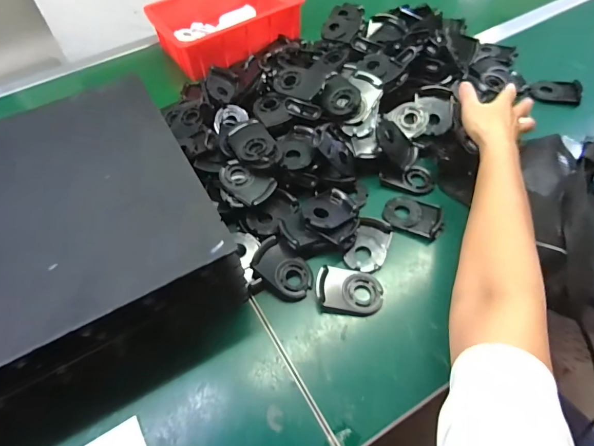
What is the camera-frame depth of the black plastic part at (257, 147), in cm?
55.3
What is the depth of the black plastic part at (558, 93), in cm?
66.4
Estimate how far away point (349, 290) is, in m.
0.46
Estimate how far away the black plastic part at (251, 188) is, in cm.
50.9
